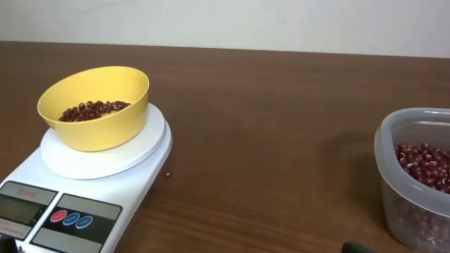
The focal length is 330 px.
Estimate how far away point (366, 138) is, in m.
0.38
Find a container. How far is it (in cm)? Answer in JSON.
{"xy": [413, 218], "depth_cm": 23.9}
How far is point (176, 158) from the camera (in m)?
0.38
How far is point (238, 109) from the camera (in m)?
0.45
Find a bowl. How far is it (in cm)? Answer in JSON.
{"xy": [97, 128], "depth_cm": 31.0}
